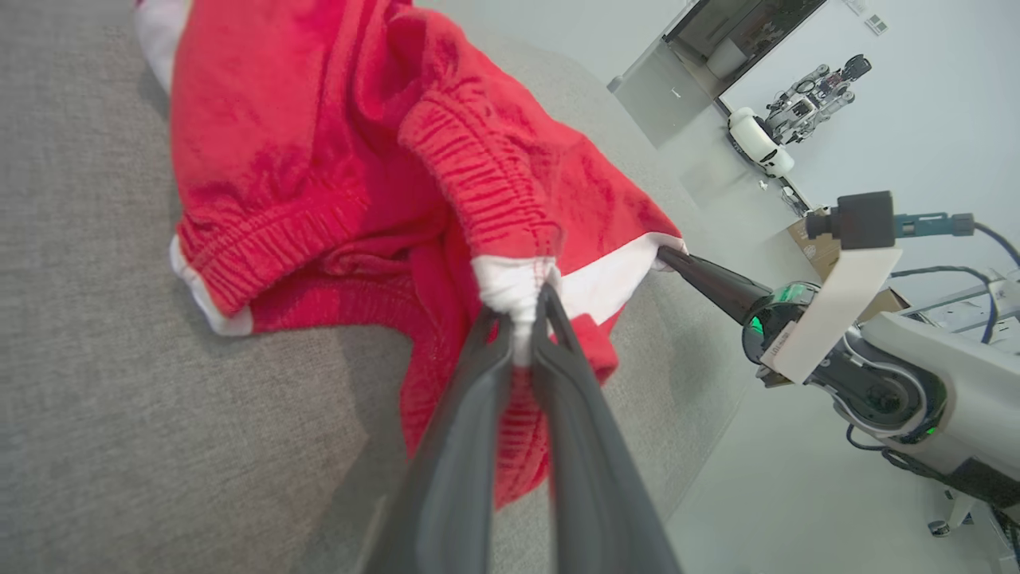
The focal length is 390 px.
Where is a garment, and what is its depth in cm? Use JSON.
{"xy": [394, 198], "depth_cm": 14.4}
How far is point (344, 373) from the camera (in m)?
0.139
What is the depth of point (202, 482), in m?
0.104
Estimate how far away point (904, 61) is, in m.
2.977
